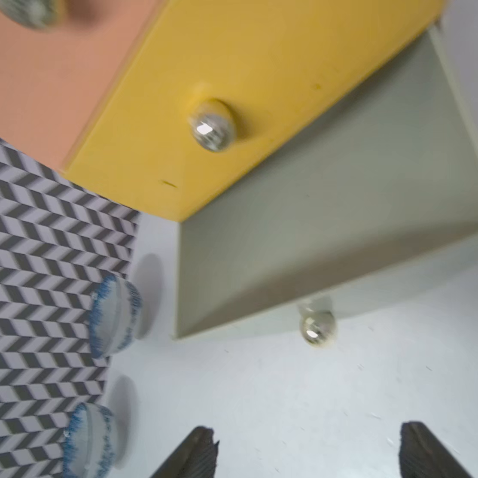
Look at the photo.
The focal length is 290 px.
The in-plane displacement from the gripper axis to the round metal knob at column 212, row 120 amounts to 3.6 centimetres left and 8.4 centimetres up.
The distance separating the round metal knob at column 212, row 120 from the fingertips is 12.5 centimetres.
